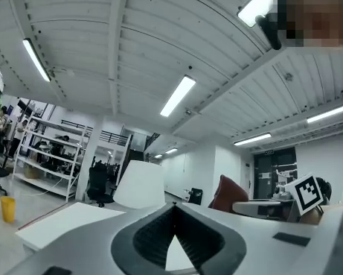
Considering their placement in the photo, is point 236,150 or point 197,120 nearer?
point 197,120

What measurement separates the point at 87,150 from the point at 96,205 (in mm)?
1562

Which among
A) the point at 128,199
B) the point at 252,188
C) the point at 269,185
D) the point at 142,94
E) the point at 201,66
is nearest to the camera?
the point at 128,199

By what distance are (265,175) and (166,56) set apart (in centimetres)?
512.7

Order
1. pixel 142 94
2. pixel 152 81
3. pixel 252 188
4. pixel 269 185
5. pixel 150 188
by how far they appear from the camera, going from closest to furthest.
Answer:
pixel 150 188 < pixel 152 81 < pixel 142 94 < pixel 269 185 < pixel 252 188

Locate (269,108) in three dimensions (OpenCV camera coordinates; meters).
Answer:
(2.336, -0.732, 2.168)

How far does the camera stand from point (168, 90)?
2.41 metres

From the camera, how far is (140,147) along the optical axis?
6.42 m

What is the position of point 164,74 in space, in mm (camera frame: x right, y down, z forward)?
(-128, -1205, 2041)

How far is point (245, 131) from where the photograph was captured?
3.30 m

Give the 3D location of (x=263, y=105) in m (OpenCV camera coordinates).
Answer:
(2.115, -0.787, 2.142)

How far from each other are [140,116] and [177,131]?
4.269 ft

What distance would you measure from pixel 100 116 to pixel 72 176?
195.7 centimetres

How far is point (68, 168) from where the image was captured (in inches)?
97.67

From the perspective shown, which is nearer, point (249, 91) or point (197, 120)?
point (249, 91)

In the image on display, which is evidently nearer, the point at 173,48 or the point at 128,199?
the point at 128,199

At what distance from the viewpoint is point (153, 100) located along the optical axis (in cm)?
279.9

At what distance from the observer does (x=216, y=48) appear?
4.594 ft

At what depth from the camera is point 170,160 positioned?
6.11 m

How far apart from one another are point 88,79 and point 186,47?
233.0 centimetres

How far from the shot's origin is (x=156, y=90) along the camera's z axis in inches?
97.23

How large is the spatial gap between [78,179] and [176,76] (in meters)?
3.73

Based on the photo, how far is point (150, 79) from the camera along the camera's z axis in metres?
2.18
